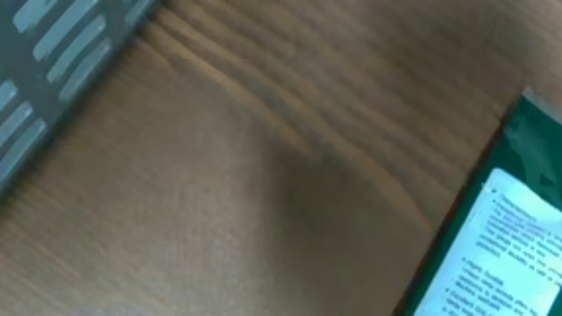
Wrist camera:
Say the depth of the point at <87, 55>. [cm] 22.5 cm
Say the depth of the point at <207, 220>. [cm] 27.9 cm
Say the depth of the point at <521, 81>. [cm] 30.5 cm
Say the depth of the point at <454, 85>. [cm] 30.2 cm
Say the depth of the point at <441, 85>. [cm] 30.1 cm
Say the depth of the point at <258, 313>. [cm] 27.1 cm
